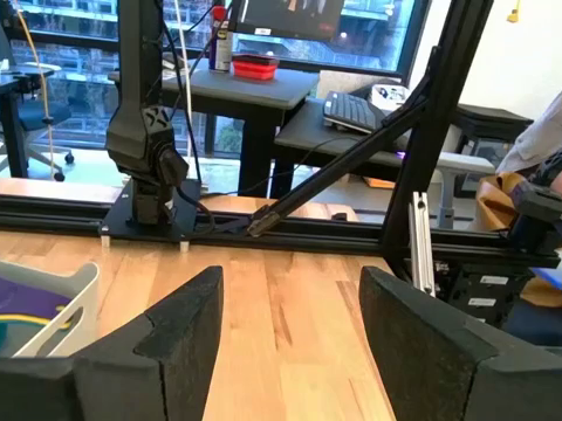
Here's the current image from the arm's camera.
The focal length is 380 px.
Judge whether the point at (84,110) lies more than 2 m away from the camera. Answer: Yes
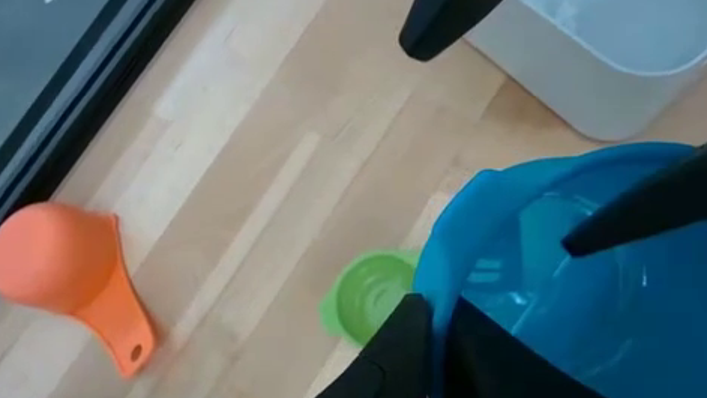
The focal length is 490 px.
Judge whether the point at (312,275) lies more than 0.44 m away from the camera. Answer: No
